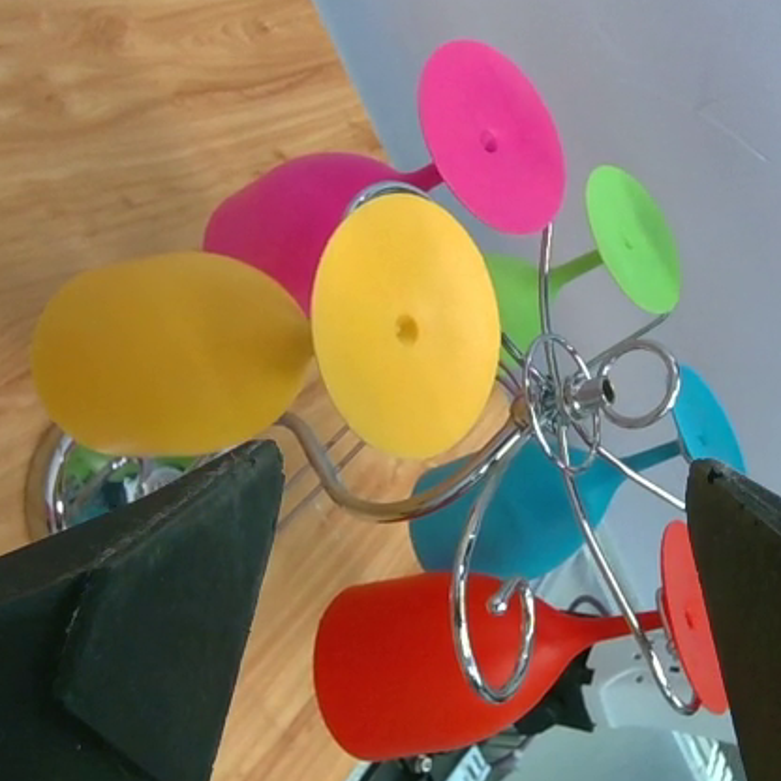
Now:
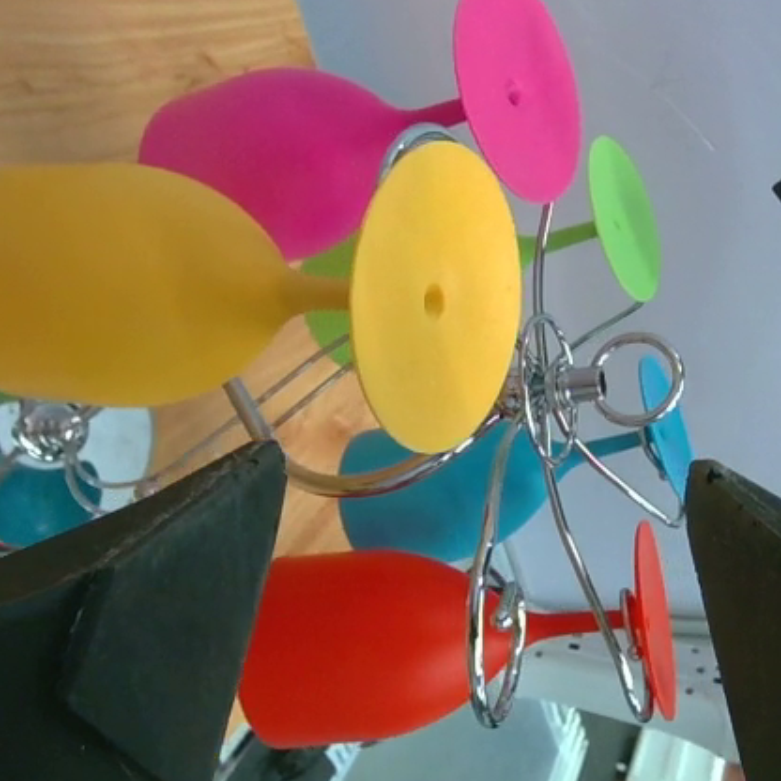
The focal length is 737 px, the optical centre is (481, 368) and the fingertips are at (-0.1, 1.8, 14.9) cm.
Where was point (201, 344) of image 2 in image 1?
[233, 392]
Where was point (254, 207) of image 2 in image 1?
[281, 274]
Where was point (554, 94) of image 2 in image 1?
[533, 137]
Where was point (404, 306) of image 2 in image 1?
[374, 337]
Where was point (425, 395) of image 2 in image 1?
[403, 412]
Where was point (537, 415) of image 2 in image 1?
[553, 428]
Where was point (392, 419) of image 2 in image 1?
[367, 432]
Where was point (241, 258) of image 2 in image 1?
[257, 316]
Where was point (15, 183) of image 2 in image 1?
[90, 281]
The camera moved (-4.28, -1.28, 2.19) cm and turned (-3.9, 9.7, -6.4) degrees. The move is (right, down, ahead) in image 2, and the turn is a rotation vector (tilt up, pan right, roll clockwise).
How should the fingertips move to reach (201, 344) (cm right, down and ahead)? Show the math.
Same point in image 1: (233, 392)
Lens distortion: small
Corrected for the turn = (233, 392) rotated by (3.9, -9.7, 6.4) degrees = (86, 304)
Disparity in x = 86 - 201 = -115 px
Pixels from centre = 86 - 481 = -395 px
Depth = (focal length * move right - pixels from centre * move ahead) / disparity = (737 * (-4.28) - (-395) * 2.19) / (-115) = (-3154.36 - (-865.05)) / (-115) = -2289.31 / (-115) = 19.9 cm
Right of the camera = (x - centre x) * depth / focal length = (201 - 481) * 19.9 / 737 = -7.6 cm
Down from the camera = (y - centre y) * depth / focal length = (344 - 368) * 19.9 / 737 = -0.6 cm
From the fingertips = (right, down, depth) - fingertips = (-7.6, -0.6, 19.9) - (-0.1, 1.8, 14.9) = (-7.5, -2.4, 5.0) cm
Would the fingertips close on that exact spot? no
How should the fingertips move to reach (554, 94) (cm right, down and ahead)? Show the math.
Same point in image 1: (533, 137)
Lens distortion: small
Corrected for the turn = (533, 137) rotated by (3.9, -9.7, 6.4) degrees = (437, 81)
Disparity in x = 437 - 554 = -117 px
Pixels from centre = 437 - 481 = -44 px
Depth = (focal length * move right - pixels from centre * move ahead) / disparity = (737 * (-4.28) - (-44) * 2.19) / (-117) = (-3154.36 - (-96.36)) / (-117) = -3058 / (-117) = 26.1 cm
Right of the camera = (x - centre x) * depth / focal length = (554 - 481) * 26.1 / 737 = 2.6 cm
Down from the camera = (y - centre y) * depth / focal length = (94 - 368) * 26.1 / 737 = -9.7 cm
From the fingertips = (right, down, depth) - fingertips = (2.6, -9.7, 26.1) - (-0.1, 1.8, 14.9) = (2.7, -11.5, 11.2) cm
Would the fingertips close on that exact spot? no
